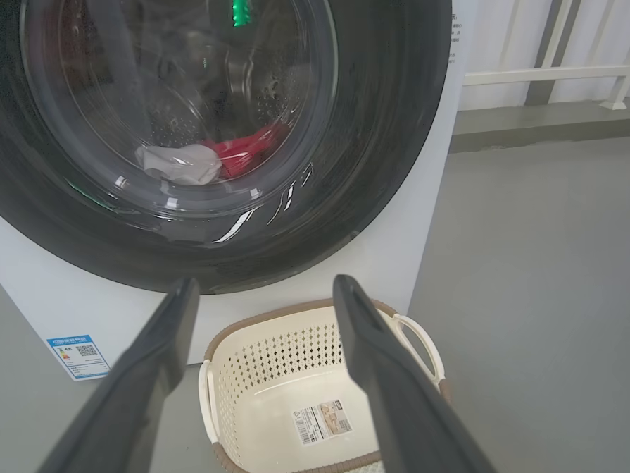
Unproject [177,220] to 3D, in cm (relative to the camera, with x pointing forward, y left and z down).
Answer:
(42.4, 17.5, -2.0)

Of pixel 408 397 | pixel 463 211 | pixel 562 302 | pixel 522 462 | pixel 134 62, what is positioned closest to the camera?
pixel 408 397

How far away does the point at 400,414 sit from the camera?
0.07 meters

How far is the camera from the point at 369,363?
7.9 cm

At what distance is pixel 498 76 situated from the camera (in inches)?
58.96

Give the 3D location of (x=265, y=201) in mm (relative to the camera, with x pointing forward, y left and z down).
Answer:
(436, 63, -43)

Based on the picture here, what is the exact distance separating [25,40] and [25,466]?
0.58 m

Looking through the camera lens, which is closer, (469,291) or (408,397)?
(408,397)

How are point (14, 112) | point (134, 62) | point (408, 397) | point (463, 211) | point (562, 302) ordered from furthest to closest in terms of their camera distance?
point (463, 211) > point (562, 302) > point (134, 62) > point (14, 112) > point (408, 397)

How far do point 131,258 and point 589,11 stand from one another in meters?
1.81

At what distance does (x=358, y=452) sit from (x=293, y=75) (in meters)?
0.53

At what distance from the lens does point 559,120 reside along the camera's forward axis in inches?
60.22

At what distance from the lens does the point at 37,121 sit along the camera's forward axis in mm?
330

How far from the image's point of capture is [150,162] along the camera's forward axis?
1.496 feet

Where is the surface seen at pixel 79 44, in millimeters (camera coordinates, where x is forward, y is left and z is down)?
(351, 257, -212)

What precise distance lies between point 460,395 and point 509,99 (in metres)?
1.54

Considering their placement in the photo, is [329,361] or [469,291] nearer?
[329,361]

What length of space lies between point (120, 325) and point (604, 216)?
1266 millimetres

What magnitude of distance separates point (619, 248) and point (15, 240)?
126.2cm

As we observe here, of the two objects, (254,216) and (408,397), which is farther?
(254,216)

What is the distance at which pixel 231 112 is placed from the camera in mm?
460

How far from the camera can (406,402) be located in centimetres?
6.8

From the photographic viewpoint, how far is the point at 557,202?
1128 mm
